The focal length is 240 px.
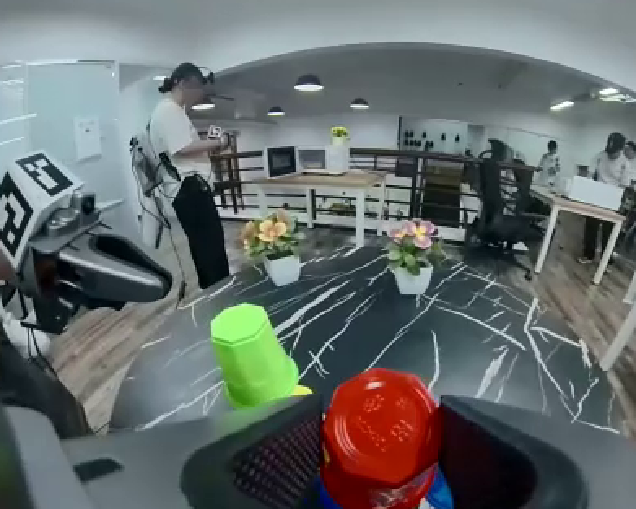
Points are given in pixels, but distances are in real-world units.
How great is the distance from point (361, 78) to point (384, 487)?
16.135ft

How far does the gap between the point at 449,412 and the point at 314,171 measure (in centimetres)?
223.0

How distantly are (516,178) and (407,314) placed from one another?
254.4 centimetres

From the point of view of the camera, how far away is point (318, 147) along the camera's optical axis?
6.780 feet

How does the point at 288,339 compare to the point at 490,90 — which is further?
the point at 490,90

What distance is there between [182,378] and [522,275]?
8.077ft

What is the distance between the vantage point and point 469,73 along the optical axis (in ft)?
10.54

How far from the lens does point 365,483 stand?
0.08m

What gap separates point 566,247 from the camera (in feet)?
7.04

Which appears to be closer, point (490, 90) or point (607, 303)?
point (607, 303)

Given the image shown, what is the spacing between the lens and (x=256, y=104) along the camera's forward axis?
14.991 ft

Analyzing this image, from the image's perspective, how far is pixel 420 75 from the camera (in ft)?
11.47

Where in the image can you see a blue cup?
[438, 496]

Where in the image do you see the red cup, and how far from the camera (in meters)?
(381, 439), 0.087 meters

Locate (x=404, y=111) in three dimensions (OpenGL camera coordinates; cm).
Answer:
(140.1, 258.8, -389.3)

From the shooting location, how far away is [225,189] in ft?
12.93

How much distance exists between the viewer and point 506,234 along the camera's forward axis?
166.0 cm

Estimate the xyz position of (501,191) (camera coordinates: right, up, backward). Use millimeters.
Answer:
(1419, 544, -1575)

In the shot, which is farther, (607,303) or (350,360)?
(607,303)
